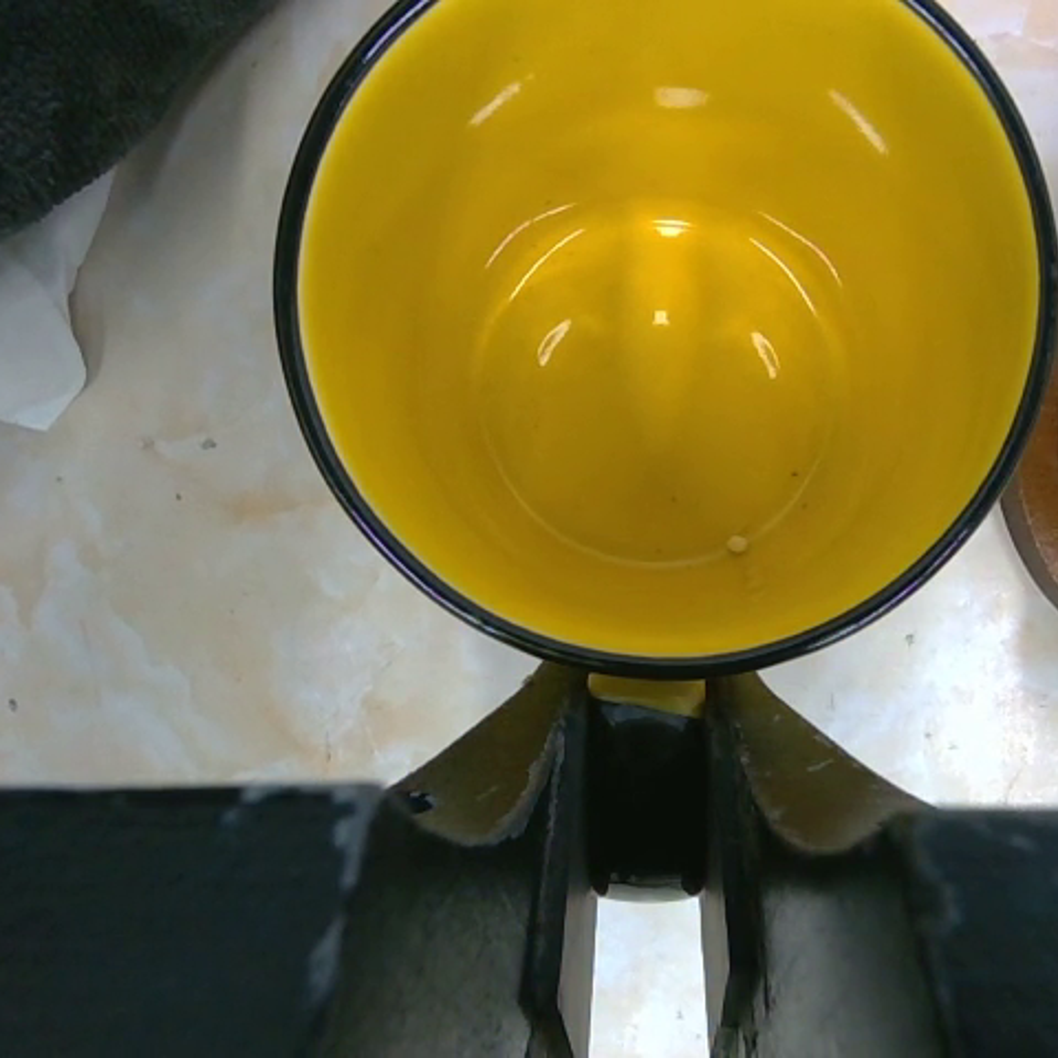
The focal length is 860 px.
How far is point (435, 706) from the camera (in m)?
0.198
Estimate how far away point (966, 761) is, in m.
0.197
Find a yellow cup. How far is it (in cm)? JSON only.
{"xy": [666, 292], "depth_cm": 15.4}
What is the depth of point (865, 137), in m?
0.117
